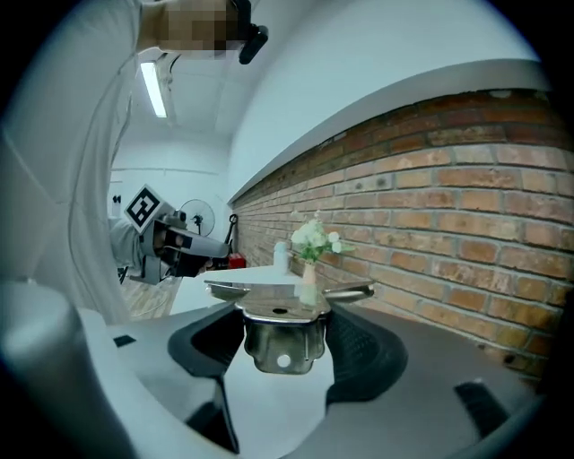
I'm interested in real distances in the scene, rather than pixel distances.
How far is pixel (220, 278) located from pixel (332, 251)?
approx. 55 cm
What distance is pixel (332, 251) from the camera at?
approx. 54 cm
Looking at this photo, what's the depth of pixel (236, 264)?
approx. 175 cm
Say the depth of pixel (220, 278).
approx. 63 cm
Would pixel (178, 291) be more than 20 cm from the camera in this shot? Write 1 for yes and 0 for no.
1
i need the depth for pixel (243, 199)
approx. 194 cm
